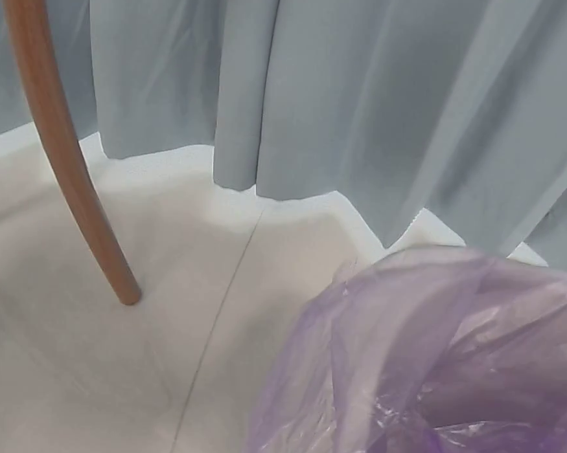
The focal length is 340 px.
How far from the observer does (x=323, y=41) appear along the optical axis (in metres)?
0.370

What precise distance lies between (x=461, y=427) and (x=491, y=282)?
14.1 cm

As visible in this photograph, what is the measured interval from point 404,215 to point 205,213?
0.291m

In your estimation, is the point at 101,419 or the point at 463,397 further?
the point at 101,419

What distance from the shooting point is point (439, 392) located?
242 mm

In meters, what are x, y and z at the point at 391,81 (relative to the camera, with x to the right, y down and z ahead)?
(0.125, -0.189, 0.409)

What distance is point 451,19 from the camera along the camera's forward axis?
1.001 feet

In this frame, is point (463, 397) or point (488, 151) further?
point (488, 151)

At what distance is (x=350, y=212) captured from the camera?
0.559 metres

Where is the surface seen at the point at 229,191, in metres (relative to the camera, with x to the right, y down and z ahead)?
(-0.087, -0.057, 0.568)

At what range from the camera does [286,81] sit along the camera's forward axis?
1.316 ft

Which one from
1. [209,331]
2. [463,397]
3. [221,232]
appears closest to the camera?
[463,397]

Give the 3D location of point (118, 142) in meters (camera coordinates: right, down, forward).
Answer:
(-0.253, -0.135, 0.524)

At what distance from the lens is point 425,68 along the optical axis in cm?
35.2

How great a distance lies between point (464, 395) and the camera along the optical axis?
8.87 inches

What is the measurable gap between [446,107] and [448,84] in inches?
0.96

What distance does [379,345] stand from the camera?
12.4 centimetres

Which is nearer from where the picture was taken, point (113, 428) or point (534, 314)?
point (534, 314)

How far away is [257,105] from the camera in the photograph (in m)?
0.427

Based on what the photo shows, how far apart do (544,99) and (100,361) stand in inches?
24.33

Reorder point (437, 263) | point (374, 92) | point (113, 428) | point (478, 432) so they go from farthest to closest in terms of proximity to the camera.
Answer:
point (374, 92)
point (113, 428)
point (478, 432)
point (437, 263)

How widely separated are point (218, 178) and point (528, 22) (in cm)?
46.2

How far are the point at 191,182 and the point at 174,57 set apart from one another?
19.4 cm
